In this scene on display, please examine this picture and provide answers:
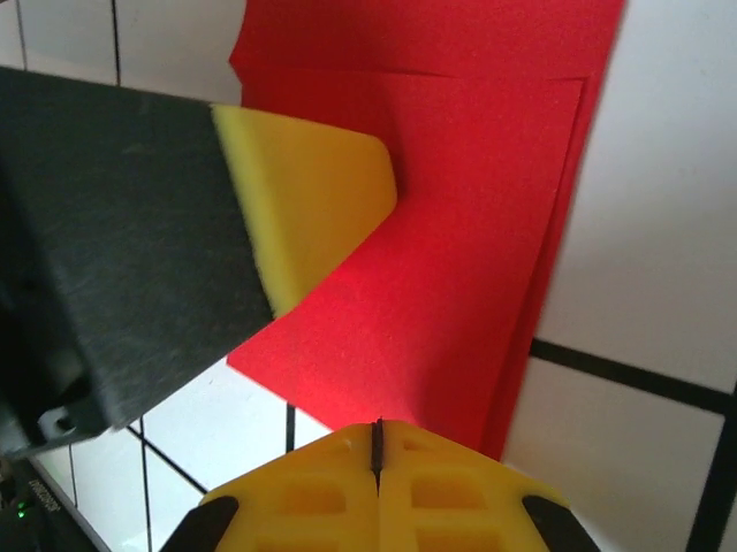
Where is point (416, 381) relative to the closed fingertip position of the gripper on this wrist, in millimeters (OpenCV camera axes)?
(9, -11, 14)

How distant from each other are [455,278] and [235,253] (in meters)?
0.046

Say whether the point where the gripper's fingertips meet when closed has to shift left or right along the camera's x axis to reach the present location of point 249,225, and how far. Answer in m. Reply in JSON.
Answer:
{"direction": "left", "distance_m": 0.021}

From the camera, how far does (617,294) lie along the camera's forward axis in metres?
0.078

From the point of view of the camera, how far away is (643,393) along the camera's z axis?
0.078m

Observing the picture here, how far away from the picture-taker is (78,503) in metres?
0.295

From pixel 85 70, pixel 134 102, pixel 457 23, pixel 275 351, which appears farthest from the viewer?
pixel 85 70

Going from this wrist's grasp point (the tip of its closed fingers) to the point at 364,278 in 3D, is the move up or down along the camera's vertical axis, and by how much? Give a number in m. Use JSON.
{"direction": "up", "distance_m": 0.035}

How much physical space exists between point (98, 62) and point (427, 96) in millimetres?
155

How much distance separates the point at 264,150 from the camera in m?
0.072

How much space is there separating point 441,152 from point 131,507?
0.246 meters

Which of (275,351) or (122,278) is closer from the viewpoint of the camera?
(122,278)

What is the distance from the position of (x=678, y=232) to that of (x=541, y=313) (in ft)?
0.086

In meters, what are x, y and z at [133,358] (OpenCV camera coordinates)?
(-0.039, 0.013, 0.074)

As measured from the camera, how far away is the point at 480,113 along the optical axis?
3.43 inches

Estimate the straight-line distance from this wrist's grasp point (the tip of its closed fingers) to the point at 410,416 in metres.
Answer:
0.019

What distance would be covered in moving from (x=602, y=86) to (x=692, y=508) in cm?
7.2

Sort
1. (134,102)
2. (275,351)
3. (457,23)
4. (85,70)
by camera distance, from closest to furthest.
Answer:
(134,102)
(457,23)
(275,351)
(85,70)

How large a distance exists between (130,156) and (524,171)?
66 millimetres

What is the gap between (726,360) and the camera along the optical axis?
7.0 cm

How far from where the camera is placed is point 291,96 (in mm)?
118

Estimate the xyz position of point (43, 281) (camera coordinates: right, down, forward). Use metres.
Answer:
(-0.052, 0.000, 0.071)

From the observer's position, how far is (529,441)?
0.303ft

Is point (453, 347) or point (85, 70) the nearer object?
point (453, 347)

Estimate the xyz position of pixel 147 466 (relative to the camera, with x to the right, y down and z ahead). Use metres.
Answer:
(-0.104, 0.088, 0.213)

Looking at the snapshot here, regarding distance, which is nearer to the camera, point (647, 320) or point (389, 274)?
point (647, 320)

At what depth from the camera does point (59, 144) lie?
0.064m
